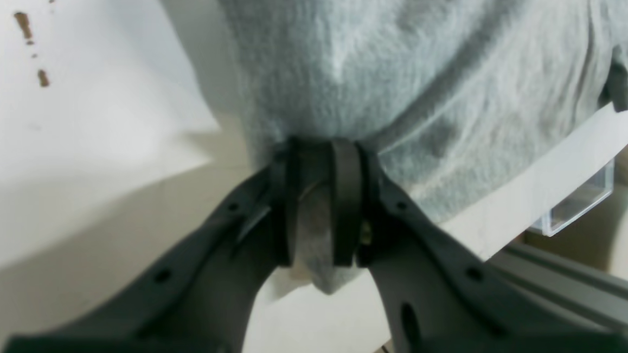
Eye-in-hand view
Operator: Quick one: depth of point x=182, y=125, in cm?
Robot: 11.3 centimetres or so.
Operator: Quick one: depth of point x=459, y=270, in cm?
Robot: Estimated at 6.3 centimetres.
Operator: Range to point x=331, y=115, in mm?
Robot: Approximately 112 millimetres.
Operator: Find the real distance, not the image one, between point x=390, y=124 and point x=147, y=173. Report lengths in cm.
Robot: Somewhere around 9.8 centimetres.
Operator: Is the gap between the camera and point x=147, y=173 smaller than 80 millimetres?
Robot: No
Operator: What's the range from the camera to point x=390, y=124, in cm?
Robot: The camera is 12.5 centimetres from point x=390, y=124.
